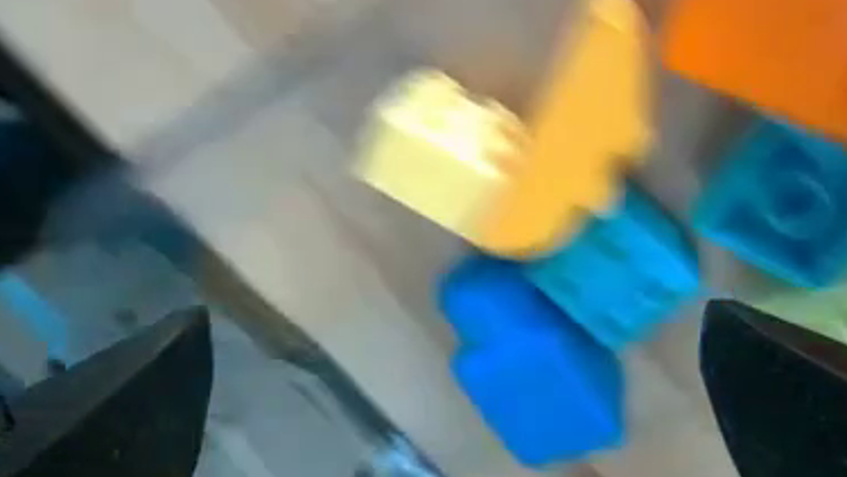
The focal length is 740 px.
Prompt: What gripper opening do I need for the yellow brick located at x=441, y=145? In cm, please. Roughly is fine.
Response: 4cm

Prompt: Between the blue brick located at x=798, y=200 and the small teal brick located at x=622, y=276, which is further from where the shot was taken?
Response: the small teal brick

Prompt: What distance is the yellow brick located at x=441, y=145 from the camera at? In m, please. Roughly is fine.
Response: 0.18m

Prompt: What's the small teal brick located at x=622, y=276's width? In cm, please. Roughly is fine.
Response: 3cm

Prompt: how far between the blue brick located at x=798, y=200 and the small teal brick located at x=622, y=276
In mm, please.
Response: 43mm

